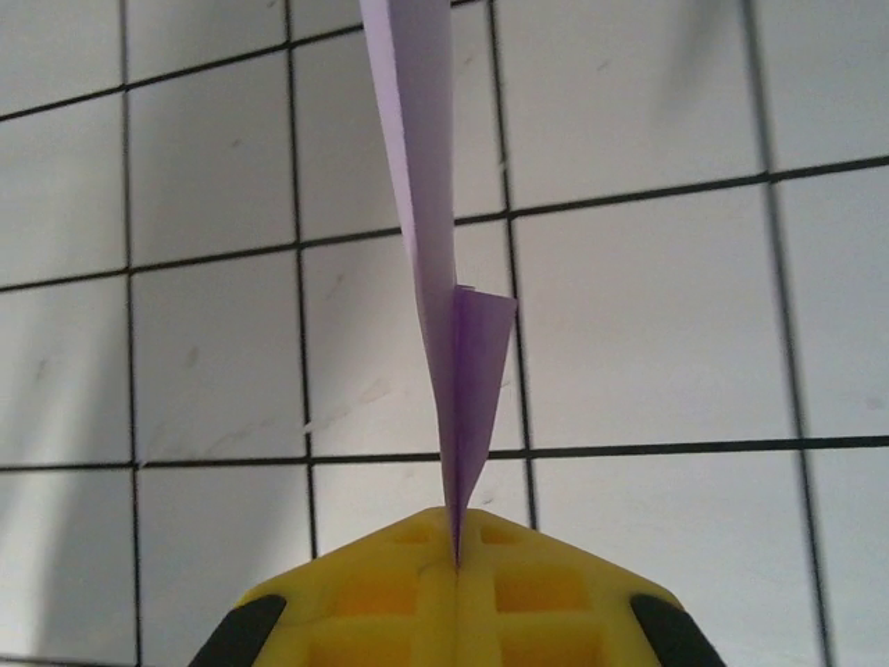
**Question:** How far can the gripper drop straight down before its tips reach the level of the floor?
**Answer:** 0.136m

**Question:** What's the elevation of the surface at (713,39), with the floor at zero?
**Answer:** 0.000m

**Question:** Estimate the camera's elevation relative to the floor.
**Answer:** 0.228m

